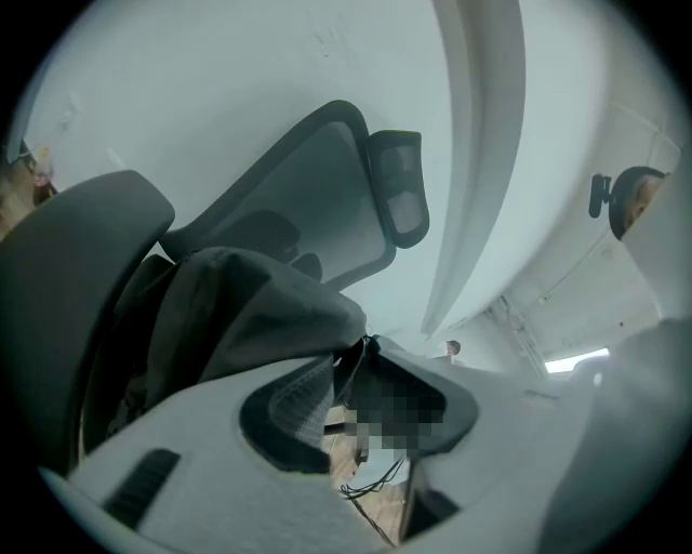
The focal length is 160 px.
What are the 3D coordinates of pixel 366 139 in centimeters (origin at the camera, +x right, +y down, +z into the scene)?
(4.1, -32.5, 32.1)

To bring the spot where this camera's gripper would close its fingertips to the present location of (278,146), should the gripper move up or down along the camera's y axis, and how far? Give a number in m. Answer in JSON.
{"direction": "up", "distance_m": 0.313}

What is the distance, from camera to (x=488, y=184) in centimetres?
50.0

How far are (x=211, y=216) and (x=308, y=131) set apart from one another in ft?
0.904

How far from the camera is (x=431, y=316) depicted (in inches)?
77.97

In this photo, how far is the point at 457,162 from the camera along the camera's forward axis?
0.482m

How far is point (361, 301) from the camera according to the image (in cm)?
103.9

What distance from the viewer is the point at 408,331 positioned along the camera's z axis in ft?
7.327

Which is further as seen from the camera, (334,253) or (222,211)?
(334,253)

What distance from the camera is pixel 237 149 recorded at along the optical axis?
0.236m

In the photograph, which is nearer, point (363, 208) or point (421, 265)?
point (363, 208)

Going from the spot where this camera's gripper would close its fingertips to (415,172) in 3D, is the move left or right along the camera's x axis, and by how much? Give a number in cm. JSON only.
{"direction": "right", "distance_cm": 19.3}

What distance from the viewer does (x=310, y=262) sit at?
18.78 inches

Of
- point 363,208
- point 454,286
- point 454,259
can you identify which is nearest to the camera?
point 363,208

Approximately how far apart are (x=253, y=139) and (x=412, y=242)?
20.67 inches

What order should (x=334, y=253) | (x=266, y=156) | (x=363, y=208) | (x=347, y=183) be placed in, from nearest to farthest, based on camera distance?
(x=266, y=156)
(x=347, y=183)
(x=363, y=208)
(x=334, y=253)

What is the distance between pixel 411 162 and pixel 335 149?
0.223 metres

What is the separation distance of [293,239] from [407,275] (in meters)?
0.767

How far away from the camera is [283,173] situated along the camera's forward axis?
0.305 metres

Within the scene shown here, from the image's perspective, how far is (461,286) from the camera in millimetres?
1074

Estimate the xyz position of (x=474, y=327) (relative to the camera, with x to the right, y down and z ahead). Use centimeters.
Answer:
(274.9, 113.6, 298.0)

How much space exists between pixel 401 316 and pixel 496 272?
0.955m

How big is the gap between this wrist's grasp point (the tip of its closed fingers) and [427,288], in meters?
1.294

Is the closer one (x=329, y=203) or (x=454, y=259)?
(x=329, y=203)

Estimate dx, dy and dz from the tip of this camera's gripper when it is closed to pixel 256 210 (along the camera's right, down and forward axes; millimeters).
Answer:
(-212, -199, 211)

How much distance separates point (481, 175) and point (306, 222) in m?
0.733

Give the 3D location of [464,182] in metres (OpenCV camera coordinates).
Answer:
(0.495, -0.401, 0.557)
